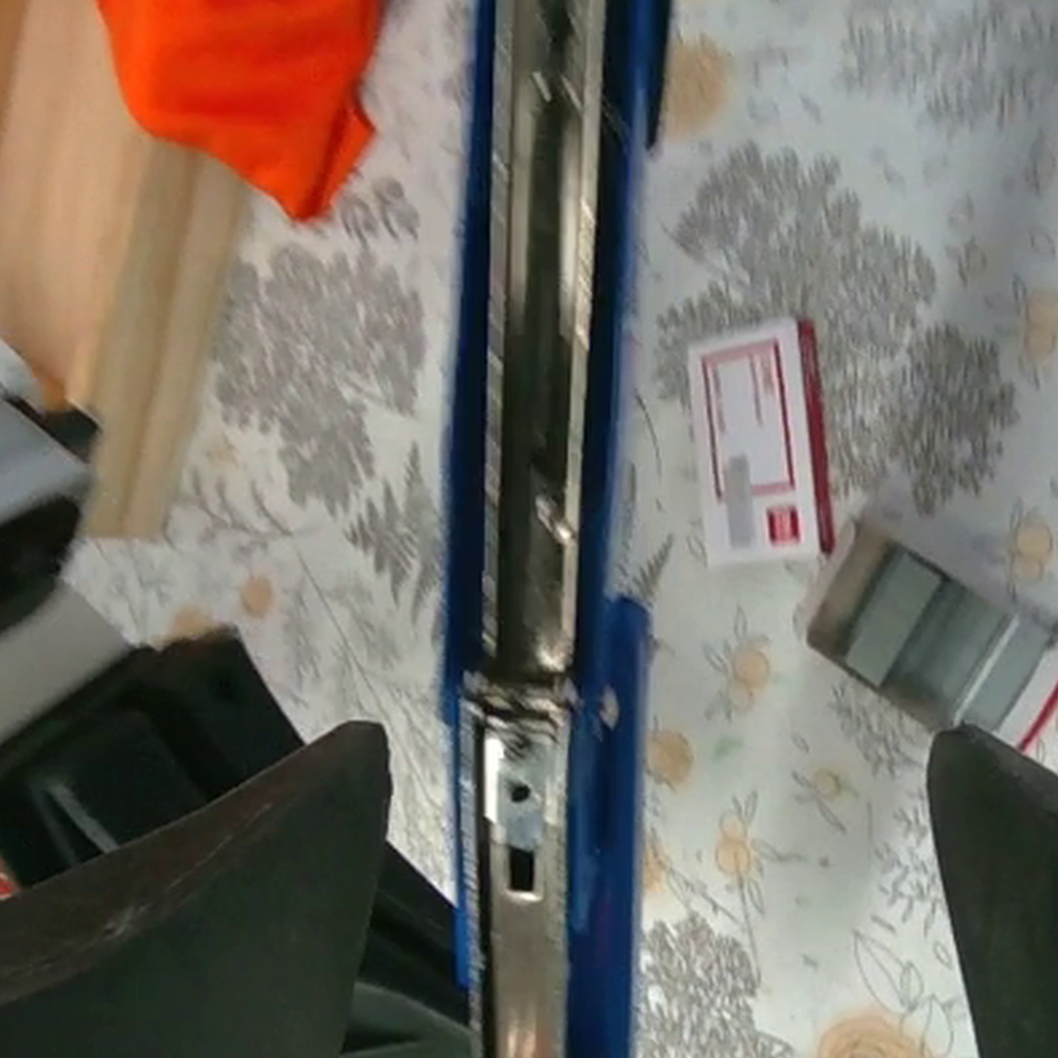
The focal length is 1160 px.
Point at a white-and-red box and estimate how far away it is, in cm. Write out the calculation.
Position in the image: (751, 370)
Opposite edges: (748, 330), (771, 560)
Size in the image = √((771 - 748)² + (560 - 330)²) = 231 px
Real size ≈ 6.7 cm
Distance from the camera = focal length × real size / size in the image = 1160 × 6.7 / 231 = 33.6 cm
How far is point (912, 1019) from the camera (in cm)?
33.1
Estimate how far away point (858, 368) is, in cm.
33.3
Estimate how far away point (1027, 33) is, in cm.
30.1
